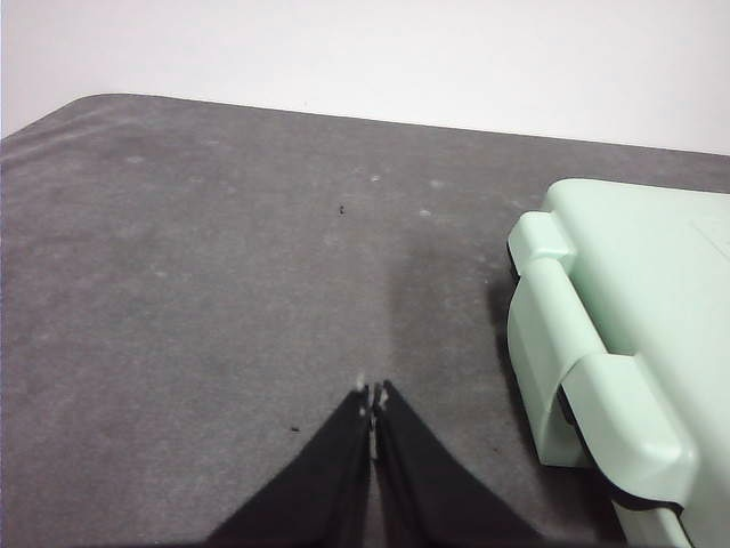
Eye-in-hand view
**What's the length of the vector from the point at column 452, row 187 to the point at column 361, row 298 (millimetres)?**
approximately 222mm

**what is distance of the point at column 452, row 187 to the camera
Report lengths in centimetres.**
approximately 52.3cm

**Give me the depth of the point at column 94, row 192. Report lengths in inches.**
approximately 17.2in

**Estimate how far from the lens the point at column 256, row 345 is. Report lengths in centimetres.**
approximately 30.0cm

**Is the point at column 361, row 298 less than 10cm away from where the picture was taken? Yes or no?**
no

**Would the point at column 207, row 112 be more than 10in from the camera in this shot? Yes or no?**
yes

